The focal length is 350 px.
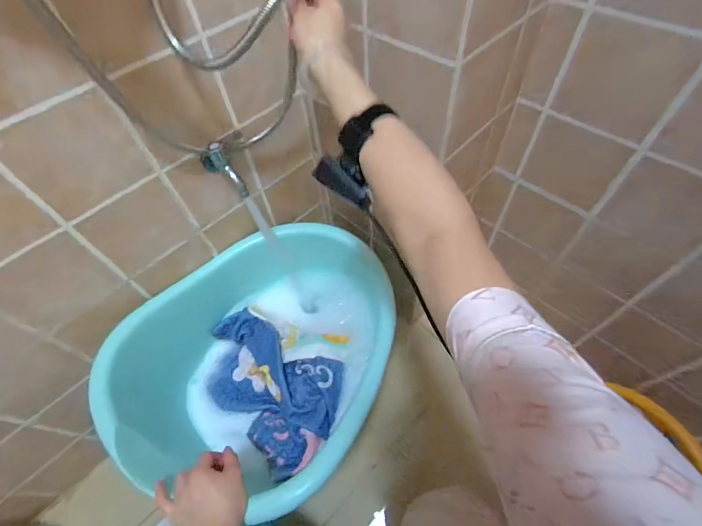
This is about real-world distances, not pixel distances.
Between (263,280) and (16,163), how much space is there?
1.659 ft

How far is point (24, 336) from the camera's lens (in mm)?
574

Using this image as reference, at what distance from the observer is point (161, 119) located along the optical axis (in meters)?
0.525

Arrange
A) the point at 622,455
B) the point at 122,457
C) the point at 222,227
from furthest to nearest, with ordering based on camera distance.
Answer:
1. the point at 222,227
2. the point at 122,457
3. the point at 622,455

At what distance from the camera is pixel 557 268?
792 mm

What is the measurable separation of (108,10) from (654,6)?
2.351ft

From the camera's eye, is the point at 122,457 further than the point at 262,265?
No

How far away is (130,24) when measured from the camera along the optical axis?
0.427 metres

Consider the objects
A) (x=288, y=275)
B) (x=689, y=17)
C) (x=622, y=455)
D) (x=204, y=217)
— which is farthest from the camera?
(x=288, y=275)

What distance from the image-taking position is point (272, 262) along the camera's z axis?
0.849 m

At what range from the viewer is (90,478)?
2.887 feet

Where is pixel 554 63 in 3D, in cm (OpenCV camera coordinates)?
(31.0, -30.4, 53.9)

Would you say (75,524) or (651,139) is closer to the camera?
(651,139)

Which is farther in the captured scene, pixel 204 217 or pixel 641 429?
pixel 204 217

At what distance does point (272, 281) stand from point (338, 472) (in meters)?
0.491

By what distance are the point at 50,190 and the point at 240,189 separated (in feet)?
0.836

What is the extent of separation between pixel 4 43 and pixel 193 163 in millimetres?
258

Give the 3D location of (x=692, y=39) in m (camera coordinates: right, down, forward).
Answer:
(0.424, -0.278, 0.439)

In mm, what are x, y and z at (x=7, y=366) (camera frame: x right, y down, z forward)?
(-570, 172, 586)

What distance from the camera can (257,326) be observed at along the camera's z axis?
0.822 meters

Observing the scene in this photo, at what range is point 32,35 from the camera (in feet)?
1.275

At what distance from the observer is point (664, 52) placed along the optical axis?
0.481 m

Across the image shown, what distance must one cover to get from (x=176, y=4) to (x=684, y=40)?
648 mm
